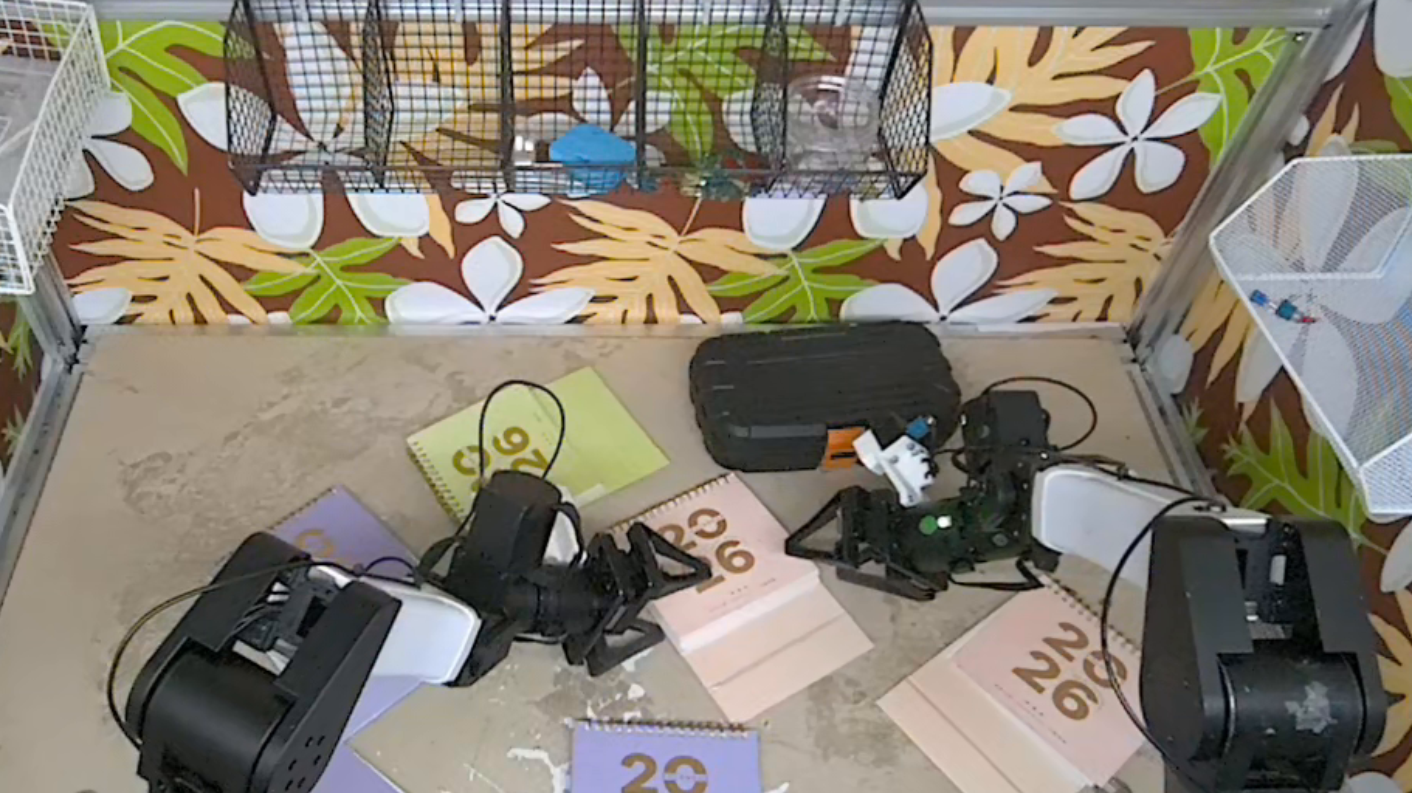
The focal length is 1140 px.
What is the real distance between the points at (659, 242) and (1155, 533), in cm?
67.4
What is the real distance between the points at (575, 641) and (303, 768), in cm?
39.5
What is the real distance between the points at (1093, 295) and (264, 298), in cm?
90.5
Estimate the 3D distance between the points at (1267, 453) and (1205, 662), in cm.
63.1
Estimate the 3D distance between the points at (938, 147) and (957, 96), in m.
0.06
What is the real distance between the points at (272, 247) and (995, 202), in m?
0.74
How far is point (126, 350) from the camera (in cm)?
125.0
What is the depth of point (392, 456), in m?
1.12
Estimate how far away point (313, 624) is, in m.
0.62
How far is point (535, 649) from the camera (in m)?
1.00
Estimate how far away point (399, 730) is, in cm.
94.9
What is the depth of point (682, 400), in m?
1.17
